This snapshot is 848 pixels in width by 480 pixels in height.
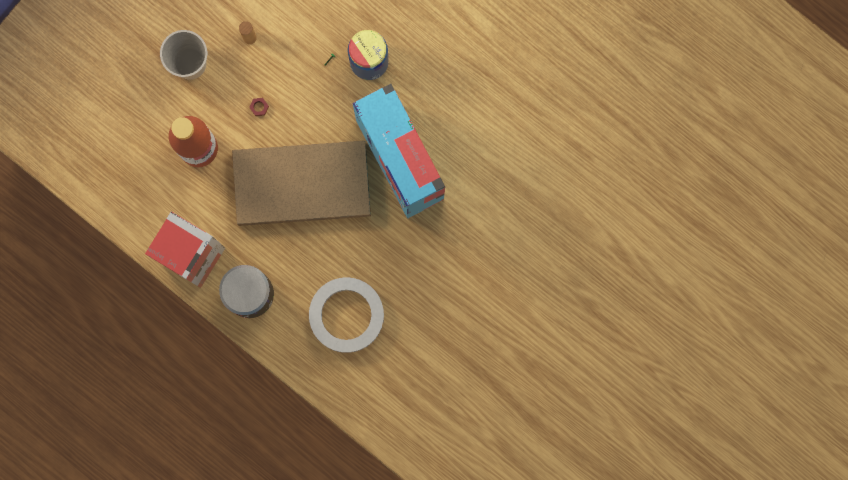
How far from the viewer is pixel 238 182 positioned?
3.28m

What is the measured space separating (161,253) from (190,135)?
0.569ft

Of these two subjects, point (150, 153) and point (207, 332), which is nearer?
point (150, 153)

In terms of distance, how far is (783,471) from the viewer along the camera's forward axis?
328.0 cm

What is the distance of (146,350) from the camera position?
13.483 ft

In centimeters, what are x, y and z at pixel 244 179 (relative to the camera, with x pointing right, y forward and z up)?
(-27.2, 328.4, 9.2)

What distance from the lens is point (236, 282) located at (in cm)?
319.1

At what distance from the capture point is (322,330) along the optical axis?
327.1 cm

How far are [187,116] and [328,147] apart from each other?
0.764ft

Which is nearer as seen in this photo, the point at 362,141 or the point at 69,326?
the point at 362,141

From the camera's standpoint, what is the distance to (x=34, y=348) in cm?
410.9

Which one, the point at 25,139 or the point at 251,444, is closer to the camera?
the point at 25,139

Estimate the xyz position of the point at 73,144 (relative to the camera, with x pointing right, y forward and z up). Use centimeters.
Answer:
(-53.7, 331.8, 14.6)

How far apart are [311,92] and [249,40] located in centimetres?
12.4

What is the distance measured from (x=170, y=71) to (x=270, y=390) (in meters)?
1.03

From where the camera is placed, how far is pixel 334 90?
10.911 feet

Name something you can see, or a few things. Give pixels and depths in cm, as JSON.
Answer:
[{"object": "bottle", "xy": [193, 141], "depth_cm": 314.2}]

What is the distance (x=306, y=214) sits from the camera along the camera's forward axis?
10.760 ft
